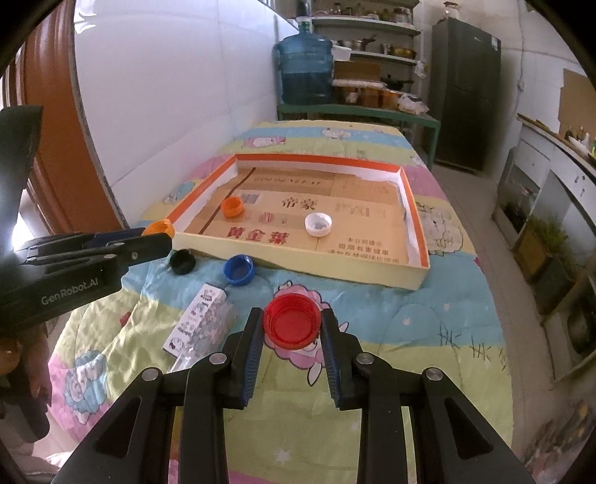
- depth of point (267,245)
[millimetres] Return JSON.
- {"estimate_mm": 211}
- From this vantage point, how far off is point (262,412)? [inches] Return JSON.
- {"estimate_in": 5.4}
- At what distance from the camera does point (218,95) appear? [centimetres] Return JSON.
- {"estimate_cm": 48.7}
